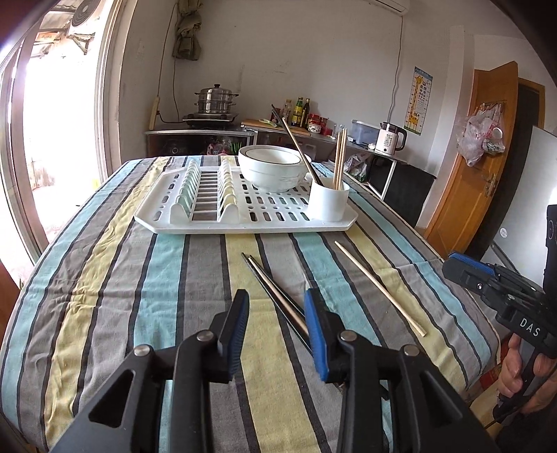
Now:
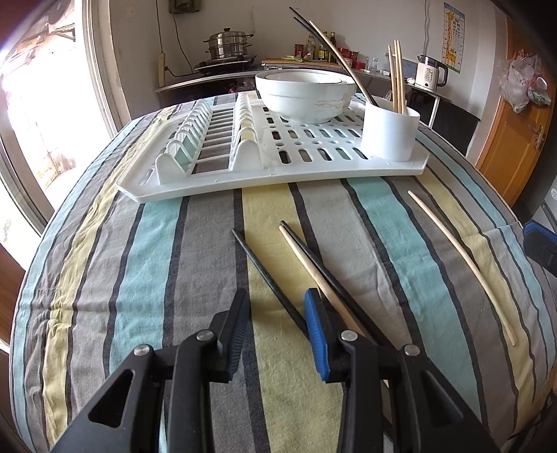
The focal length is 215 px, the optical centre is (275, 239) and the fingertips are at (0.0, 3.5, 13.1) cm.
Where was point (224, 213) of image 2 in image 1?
[214, 247]
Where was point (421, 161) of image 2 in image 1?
[348, 221]
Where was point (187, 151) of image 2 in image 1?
[188, 203]
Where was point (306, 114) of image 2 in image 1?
[271, 185]
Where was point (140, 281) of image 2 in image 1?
[159, 280]
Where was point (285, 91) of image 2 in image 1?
[258, 168]
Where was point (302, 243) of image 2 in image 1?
[261, 268]
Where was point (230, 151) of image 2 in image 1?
[217, 208]
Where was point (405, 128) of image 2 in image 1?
[338, 200]
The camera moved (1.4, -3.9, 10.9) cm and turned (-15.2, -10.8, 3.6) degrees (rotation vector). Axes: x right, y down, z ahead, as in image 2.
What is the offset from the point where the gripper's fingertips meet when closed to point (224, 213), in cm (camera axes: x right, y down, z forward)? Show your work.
Same point in image 1: (214, 247)
Lens distortion: small
Without the rotation = (214, 247) rotated by (15.2, 10.8, -3.6) degrees = (254, 192)
Parallax in x = 254 - 224 = 30 px
Pixels from centre = 254 - 275 = -21 px
Depth = (focal length × move right - pixels from centre × move ahead) / parallax = (215 × 1.4 - (-21) × 10.9) / 30 = (301 - (-228.9)) / 30 = 529.9 / 30 = 17.7 cm
Right of the camera = (x - centre x) × depth / focal length = (224 - 275) × 17.7 / 215 = -4.2 cm
Down from the camera = (y - centre y) × depth / focal length = (213 - 239) × 17.7 / 215 = -2.1 cm
Offset = (right, down, depth) - fingertips = (-4.2, -2.1, 17.7) - (0.0, 3.5, 13.1) = (-4.2, -5.6, 4.6) cm
Is that point where the fingertips would close? no
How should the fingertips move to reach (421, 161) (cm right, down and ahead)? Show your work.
Same point in image 1: (348, 221)
Lens distortion: too large to triangulate
Estimated depth ≈ 20.4 cm
Right of the camera ≈ 17.8 cm
Down from the camera ≈ -9.5 cm
Offset = (right, down, depth) - fingertips = (17.8, -9.5, 20.4) - (0.0, 3.5, 13.1) = (17.8, -13.0, 7.3) cm
Is that point where the fingertips would close? no
